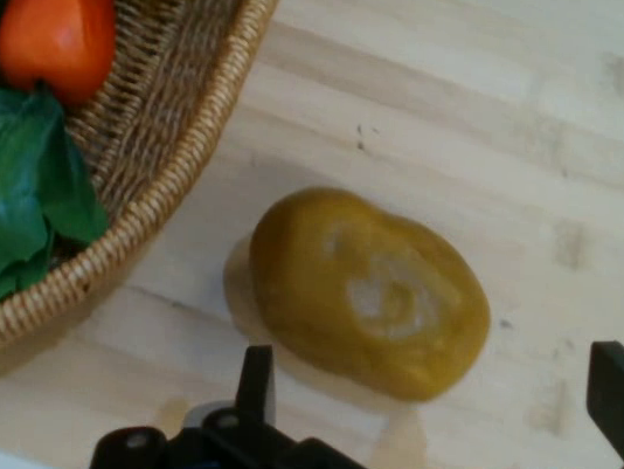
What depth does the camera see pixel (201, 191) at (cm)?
I'd say 29.7 centimetres.
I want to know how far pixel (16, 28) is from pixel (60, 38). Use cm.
Straight line: 1.6 centimetres.
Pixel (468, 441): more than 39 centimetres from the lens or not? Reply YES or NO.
NO
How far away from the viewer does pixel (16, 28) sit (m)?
About 0.258 metres.
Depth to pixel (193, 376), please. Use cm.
About 26.9 centimetres.
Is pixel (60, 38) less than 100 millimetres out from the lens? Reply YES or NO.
NO
